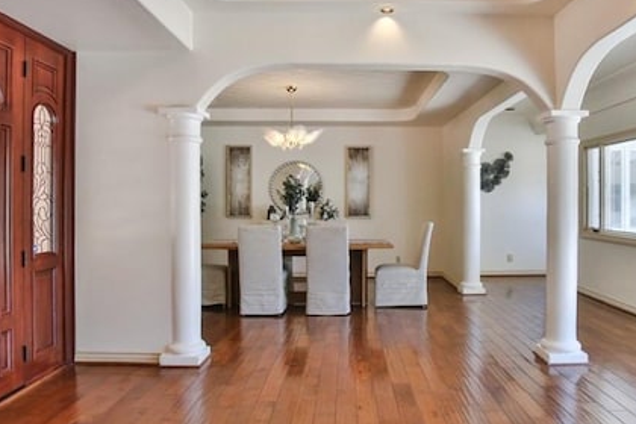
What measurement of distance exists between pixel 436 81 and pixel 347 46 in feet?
5.87

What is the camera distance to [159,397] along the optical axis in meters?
3.35

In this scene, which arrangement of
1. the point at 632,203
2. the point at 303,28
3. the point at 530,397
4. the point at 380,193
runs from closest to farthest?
the point at 530,397 < the point at 303,28 < the point at 632,203 < the point at 380,193

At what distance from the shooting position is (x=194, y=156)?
3.93 m

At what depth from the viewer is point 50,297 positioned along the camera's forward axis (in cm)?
381

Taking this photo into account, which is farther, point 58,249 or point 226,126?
point 226,126

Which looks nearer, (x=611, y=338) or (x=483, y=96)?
(x=611, y=338)

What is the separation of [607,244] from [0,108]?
19.1 ft

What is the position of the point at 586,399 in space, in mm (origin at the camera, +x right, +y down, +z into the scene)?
(1690, 1174, 2965)

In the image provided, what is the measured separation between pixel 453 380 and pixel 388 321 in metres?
1.77

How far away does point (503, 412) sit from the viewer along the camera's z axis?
9.33ft

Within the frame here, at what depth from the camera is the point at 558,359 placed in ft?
11.7

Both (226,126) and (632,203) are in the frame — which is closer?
(632,203)

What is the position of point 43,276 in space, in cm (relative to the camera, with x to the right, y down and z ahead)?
(-187, 43, 372)

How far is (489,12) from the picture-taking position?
3.40 m

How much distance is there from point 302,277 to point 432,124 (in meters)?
3.13

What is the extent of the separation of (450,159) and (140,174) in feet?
15.9

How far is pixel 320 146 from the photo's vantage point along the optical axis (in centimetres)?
787

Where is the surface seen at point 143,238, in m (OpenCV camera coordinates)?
(-1.30, 0.19, 3.95)

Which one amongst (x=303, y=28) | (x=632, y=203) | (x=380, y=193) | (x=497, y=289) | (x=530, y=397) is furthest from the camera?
(x=380, y=193)

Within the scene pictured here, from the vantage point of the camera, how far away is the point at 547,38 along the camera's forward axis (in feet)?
11.3

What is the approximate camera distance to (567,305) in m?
3.59

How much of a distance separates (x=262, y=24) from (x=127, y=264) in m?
2.07
